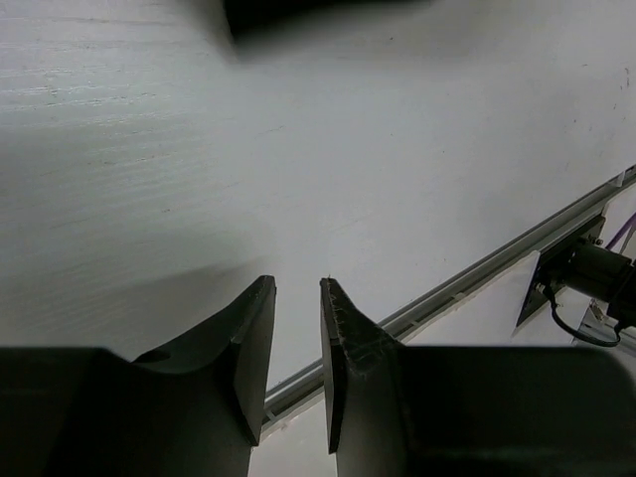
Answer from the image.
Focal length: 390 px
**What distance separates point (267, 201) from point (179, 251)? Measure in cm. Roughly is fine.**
5

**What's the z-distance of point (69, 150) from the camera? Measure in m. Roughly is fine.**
0.12

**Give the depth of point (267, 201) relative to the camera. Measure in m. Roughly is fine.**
0.18

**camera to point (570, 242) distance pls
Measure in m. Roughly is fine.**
0.49

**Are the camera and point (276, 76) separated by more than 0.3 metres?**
no

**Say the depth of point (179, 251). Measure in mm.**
161

